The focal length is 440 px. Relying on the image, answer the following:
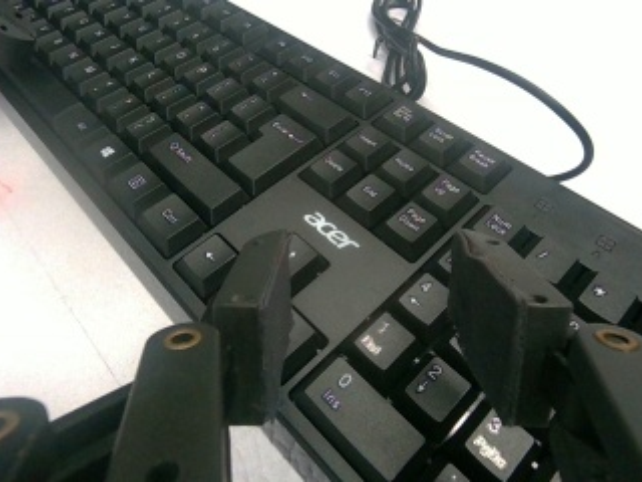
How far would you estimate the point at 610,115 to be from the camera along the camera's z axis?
0.710 ft

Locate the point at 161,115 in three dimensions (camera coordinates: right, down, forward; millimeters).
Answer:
(-71, -56, 196)

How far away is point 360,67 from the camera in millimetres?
244

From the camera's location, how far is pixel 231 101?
0.628ft

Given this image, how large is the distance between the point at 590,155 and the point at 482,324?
0.356 ft

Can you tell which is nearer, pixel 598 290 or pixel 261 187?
pixel 598 290

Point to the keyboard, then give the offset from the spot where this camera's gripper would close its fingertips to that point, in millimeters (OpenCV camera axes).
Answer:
(330, 229), offset (-9, -10, 40)

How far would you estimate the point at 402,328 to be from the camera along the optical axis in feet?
0.412

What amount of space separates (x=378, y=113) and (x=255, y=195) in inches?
2.54

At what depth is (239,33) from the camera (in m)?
0.225

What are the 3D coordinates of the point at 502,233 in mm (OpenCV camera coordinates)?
(60, -2, 142)

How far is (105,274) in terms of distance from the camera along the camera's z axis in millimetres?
166

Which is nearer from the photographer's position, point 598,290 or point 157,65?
point 598,290

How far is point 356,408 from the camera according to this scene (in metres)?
0.114

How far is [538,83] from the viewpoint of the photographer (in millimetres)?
233

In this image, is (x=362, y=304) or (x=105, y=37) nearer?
(x=362, y=304)

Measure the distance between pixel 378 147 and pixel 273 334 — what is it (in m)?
0.108

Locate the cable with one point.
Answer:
(522, 83)

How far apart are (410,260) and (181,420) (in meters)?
0.101
